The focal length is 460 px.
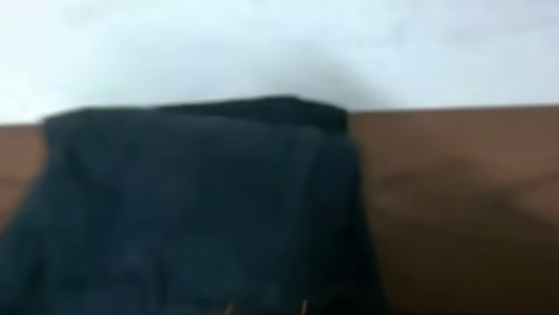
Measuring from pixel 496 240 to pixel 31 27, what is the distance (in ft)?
1.43

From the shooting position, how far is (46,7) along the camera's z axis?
39.4 cm

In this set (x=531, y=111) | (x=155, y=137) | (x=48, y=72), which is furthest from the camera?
(x=48, y=72)

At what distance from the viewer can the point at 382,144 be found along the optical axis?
422 millimetres

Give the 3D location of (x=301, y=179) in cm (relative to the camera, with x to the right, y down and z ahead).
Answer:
(1.5, 1.6, 31.1)

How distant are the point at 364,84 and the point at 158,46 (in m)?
0.19

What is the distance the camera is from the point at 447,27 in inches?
14.38

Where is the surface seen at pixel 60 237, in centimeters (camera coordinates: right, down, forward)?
(-15.5, 5.7, 31.6)

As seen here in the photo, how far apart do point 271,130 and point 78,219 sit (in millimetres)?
155

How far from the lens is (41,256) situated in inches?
12.16

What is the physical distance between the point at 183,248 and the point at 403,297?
0.17 m

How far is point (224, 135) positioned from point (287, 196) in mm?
72

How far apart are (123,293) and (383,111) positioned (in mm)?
286

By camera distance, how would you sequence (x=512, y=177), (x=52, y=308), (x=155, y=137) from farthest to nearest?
1. (x=512, y=177)
2. (x=155, y=137)
3. (x=52, y=308)

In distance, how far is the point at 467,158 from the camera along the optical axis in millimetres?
397

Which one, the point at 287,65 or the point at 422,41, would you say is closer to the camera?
the point at 422,41

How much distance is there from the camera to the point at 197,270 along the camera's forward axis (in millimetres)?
313

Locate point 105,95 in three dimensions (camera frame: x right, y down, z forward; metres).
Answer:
(-0.180, -0.063, 0.473)

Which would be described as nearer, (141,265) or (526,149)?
(141,265)

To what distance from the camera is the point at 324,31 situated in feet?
1.25

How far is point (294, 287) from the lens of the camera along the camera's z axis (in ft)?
0.94

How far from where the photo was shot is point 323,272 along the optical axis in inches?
11.58

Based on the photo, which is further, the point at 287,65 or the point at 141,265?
the point at 287,65
